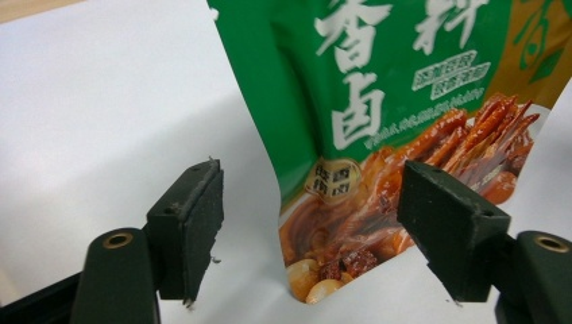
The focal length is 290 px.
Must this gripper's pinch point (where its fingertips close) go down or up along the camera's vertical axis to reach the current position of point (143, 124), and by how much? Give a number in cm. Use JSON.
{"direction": "up", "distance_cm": 3.6}

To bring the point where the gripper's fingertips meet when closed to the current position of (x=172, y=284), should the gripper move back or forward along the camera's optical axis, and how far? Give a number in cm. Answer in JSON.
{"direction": "back", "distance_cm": 4.3}

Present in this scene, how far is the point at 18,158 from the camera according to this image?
19.8cm

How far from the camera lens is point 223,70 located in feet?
0.879

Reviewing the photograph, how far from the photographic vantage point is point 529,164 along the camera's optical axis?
0.243m

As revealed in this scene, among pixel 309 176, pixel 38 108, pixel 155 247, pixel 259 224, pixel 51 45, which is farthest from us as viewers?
pixel 51 45

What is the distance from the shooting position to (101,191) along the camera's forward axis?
190mm

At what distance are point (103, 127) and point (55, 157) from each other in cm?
3.6

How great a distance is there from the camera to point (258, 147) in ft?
0.732

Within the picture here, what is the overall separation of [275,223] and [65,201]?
134 mm

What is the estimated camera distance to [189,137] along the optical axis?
222mm

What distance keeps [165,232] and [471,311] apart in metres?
0.187

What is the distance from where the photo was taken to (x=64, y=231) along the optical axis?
17.3 centimetres

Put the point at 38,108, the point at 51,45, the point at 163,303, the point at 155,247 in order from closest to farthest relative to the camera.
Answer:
the point at 155,247 → the point at 163,303 → the point at 38,108 → the point at 51,45

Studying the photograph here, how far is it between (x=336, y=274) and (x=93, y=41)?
295mm

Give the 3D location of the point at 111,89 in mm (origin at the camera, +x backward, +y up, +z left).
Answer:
(-241, 60, 145)

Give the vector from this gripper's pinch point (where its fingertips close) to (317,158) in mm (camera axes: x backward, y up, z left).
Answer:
(-1, 9, -3)

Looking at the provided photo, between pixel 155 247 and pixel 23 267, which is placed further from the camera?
pixel 23 267

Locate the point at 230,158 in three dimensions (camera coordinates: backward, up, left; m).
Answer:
(-0.215, 0.003, 0.041)

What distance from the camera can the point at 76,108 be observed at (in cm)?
22.6

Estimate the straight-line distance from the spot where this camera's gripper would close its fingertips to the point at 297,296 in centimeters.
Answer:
8.5

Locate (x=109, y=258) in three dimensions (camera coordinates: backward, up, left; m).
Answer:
(-0.061, -0.020, 0.037)

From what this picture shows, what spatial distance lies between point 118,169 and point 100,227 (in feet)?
0.138

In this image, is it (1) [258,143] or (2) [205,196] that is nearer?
(2) [205,196]

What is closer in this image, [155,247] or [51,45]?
[155,247]

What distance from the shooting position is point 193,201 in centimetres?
7.4

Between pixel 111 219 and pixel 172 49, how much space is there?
17.3 centimetres
